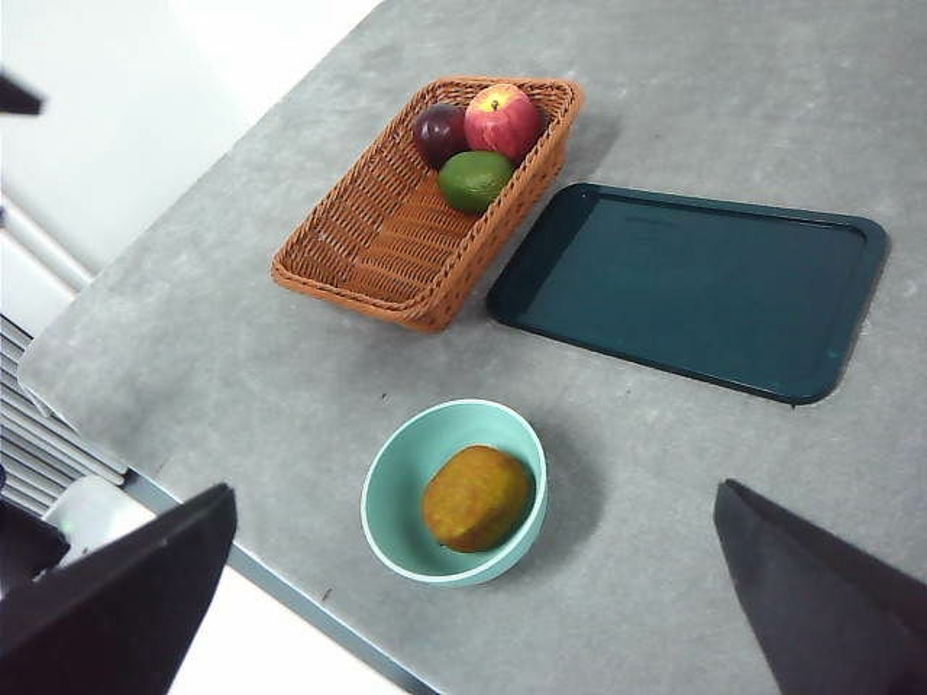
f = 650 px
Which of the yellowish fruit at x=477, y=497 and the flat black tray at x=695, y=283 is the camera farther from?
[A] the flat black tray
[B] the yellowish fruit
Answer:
[A]
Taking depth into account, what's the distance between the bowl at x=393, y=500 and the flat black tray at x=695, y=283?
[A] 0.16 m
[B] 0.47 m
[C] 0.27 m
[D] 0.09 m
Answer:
[C]
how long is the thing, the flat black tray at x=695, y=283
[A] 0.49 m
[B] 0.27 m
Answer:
[B]
